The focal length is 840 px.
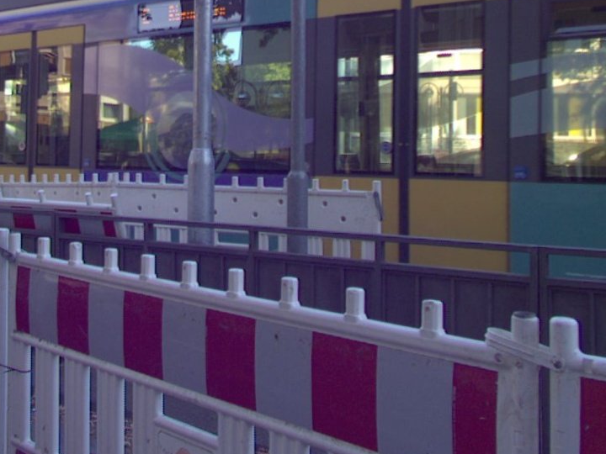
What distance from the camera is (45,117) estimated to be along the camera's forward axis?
27.8 ft

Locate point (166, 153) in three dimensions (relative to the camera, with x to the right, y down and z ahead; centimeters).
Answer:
(-127, -65, 770)

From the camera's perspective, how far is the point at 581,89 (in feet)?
19.3

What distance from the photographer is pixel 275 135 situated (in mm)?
7090

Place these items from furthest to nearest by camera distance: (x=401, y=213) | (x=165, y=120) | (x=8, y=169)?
1. (x=8, y=169)
2. (x=165, y=120)
3. (x=401, y=213)

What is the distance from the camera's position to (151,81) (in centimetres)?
772

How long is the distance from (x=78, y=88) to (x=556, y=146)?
15.0ft

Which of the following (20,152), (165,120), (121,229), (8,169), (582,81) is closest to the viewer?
(121,229)

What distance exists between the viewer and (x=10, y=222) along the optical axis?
5.39m

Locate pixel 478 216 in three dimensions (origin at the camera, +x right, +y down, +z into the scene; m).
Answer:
(1.20, -0.09, 6.28)

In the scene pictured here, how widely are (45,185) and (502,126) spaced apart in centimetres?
464

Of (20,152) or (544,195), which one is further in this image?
(20,152)

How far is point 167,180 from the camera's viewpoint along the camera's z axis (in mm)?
6495

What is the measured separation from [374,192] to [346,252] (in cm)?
86

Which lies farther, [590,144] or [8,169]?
[8,169]

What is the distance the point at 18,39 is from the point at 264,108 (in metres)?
3.28

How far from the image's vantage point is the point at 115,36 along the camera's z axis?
7.93 metres

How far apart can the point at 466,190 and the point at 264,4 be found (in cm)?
227

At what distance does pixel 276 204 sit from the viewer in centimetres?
618

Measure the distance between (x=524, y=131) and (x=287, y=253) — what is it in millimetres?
1803

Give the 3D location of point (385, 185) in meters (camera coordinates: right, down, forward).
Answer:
(0.54, -0.29, 5.97)

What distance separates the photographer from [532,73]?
19.7 ft

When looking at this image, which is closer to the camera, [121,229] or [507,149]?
[121,229]
